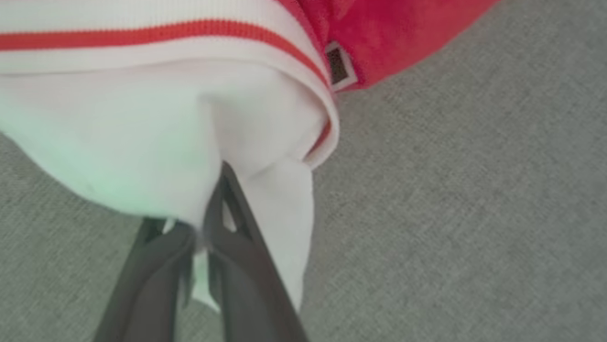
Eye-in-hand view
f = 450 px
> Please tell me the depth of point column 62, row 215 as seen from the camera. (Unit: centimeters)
14.6 cm
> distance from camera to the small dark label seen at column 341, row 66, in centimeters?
12.7 cm
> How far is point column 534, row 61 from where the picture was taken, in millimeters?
157 mm
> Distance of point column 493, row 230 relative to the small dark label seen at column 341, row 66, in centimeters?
7.6 cm
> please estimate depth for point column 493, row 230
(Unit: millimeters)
162 mm
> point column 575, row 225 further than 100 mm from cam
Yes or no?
yes
